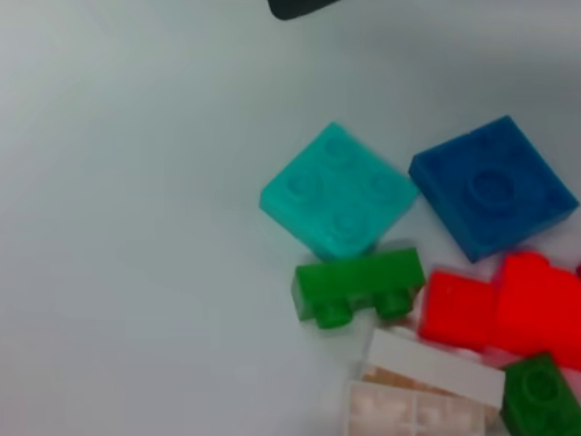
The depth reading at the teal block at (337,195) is 22cm.
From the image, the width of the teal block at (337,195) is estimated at 3cm.
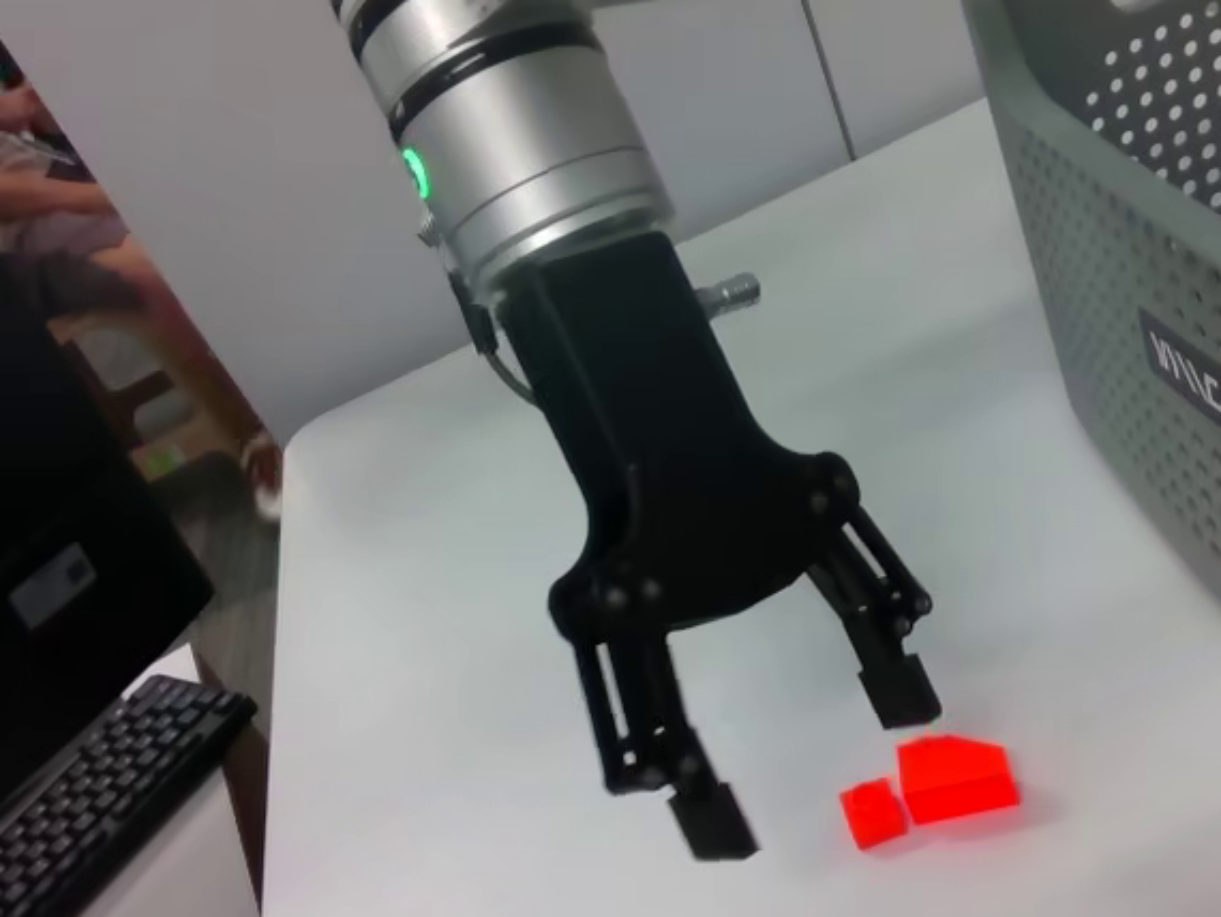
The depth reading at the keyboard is 91cm.
